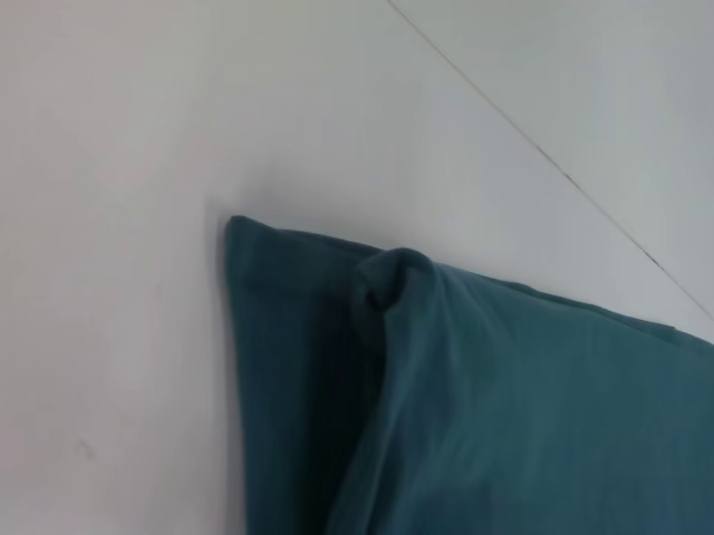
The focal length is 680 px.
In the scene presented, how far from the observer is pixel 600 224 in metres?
0.430

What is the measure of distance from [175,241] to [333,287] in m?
0.057

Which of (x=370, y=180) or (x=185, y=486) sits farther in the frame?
(x=370, y=180)

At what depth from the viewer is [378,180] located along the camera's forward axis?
0.282m

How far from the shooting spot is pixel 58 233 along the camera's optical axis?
0.180m

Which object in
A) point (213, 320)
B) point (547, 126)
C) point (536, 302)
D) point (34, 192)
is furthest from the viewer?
point (547, 126)

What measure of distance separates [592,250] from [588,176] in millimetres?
54

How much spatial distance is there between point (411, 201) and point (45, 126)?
6.07 inches

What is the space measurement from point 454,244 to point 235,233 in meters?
0.128

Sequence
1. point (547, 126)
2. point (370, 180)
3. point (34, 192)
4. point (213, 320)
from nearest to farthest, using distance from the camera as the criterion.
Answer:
point (34, 192), point (213, 320), point (370, 180), point (547, 126)

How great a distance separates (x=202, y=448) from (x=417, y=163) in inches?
6.51

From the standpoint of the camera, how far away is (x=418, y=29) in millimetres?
334

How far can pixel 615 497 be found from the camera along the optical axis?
34.6 centimetres

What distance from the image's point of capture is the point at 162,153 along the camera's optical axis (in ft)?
0.686

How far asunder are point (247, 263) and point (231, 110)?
5.7cm

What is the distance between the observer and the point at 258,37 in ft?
0.828

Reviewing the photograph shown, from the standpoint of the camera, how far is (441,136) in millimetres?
324

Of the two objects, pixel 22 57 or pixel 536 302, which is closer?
pixel 22 57

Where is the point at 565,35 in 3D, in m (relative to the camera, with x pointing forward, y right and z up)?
(0.466, 0.146, 0.162)

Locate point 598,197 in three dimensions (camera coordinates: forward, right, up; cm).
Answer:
(43.7, 15.9, 4.8)

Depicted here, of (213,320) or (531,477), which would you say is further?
(531,477)

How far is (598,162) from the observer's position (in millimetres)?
452

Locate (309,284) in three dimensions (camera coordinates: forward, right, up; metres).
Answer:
(0.227, -0.013, -0.004)
